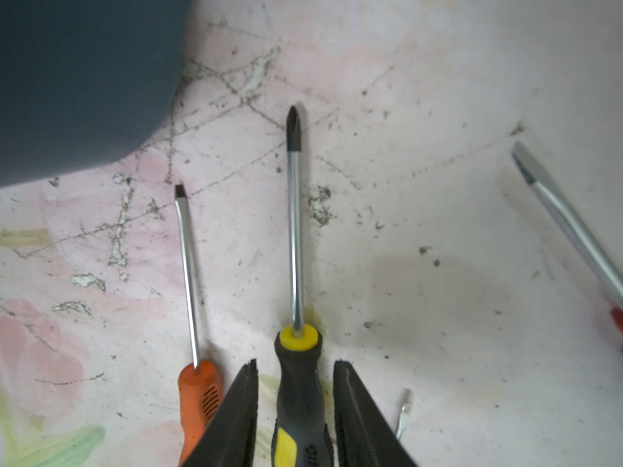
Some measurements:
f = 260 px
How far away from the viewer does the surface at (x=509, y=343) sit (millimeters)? Around 103 mm.
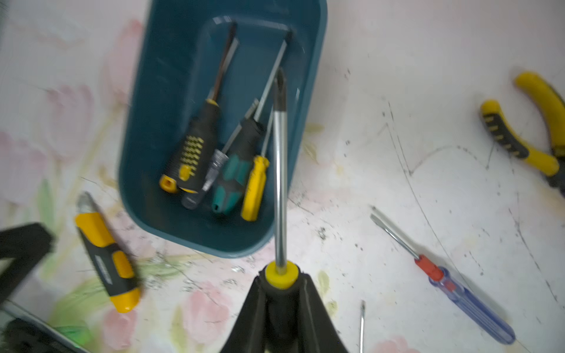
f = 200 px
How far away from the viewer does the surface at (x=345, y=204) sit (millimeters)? Around 222 mm.
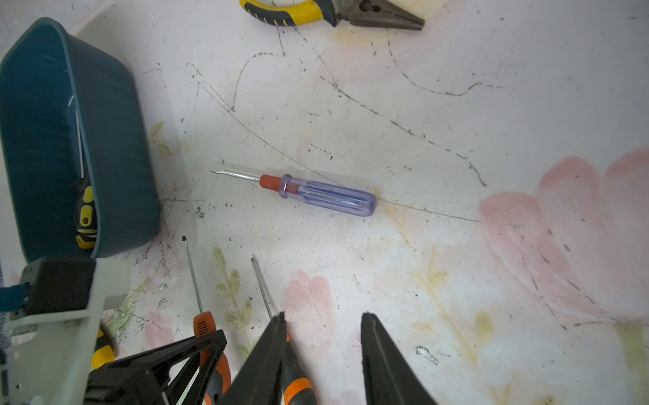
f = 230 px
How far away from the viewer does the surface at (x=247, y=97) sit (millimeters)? Around 226 mm.
